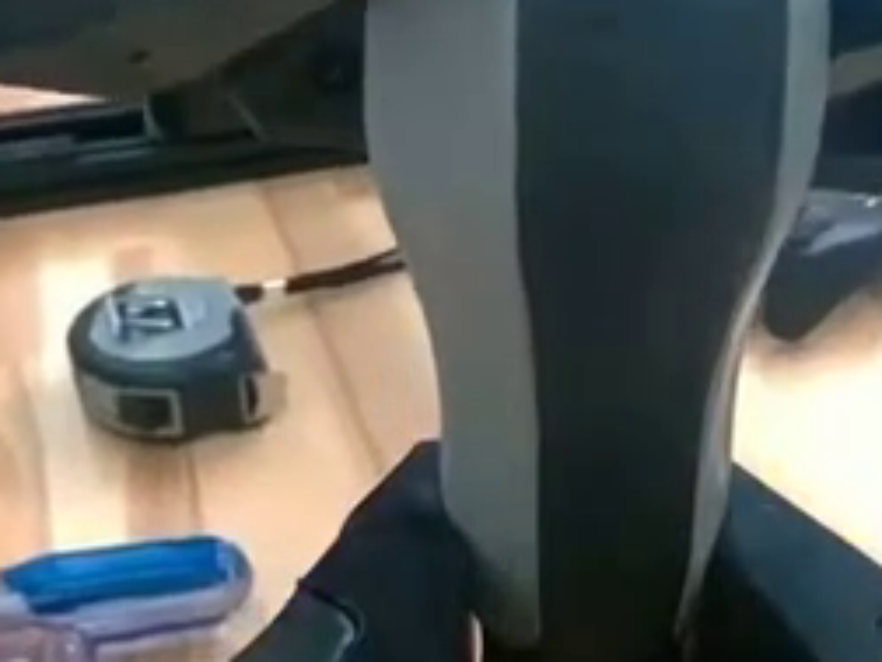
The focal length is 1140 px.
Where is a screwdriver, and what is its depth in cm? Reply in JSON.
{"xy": [138, 590], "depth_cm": 29.1}
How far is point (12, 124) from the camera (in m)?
0.53
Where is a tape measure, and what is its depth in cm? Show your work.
Pixel: (176, 380)
Endpoints: (73, 377), (256, 343)
Span in the image = √((256 − 73)² + (377 − 343)²) = 186 px
Physical span ≈ 5.8 cm
Depth = focal length × physical span / span in the image = 1140 × 5.8 / 186 = 35.5 cm
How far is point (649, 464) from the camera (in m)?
0.08
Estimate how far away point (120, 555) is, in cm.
29.5
